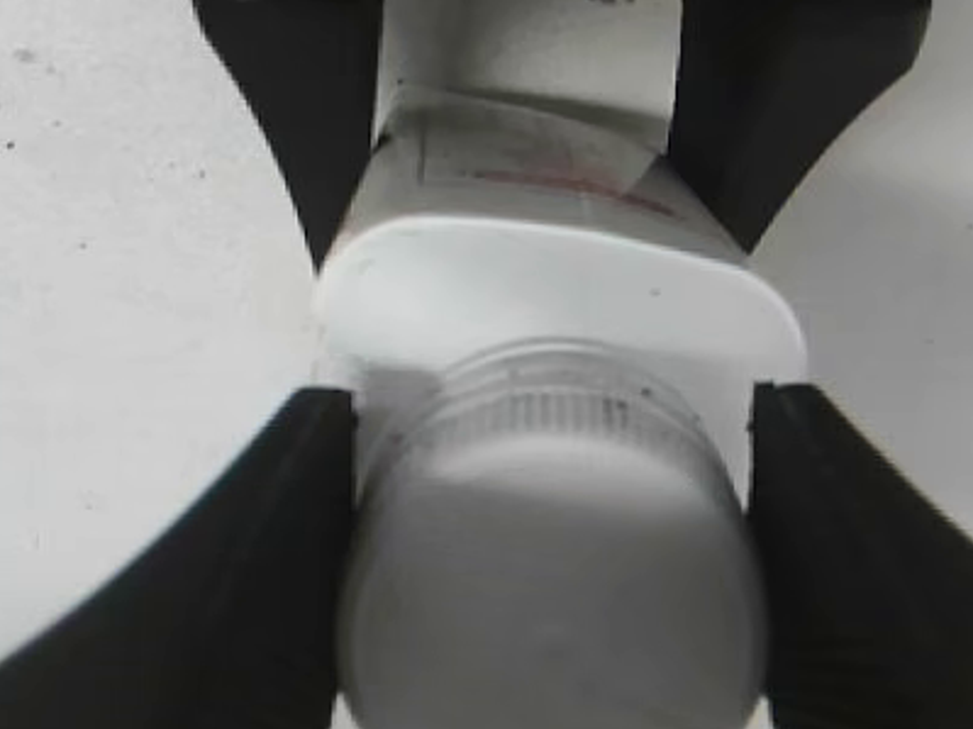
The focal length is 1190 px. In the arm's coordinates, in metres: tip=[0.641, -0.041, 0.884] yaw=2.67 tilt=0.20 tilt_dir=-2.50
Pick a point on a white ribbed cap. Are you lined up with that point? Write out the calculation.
White ribbed cap: pixel (549, 627)
Spot straight below the gripper: (557, 482)
Gap right in the picture ≈ -0.003 m
Gap up in the picture ≈ -0.005 m
Picture right, in the arm's axes = (cos(yaw), sin(yaw)) = (cos(2.67), sin(2.67)) = (-0.891, 0.454)
Picture up, in the arm's axes = (-sin(yaw), cos(yaw)) = (-0.454, -0.891)
Move = gap right · picture right + gap up · picture up = -0.003 · (-0.891, 0.454) + (-0.005) · (-0.454, -0.891) = (0.005, 0.003) m
New position = tip + move = (0.641, -0.041) + (0.005, 0.003) = (0.646, -0.038) m
Length of the move = √(0.005² + 0.003²) = 0.006 m
Lined up (within 0.02 m)? 0.006 < 0.02, so yes
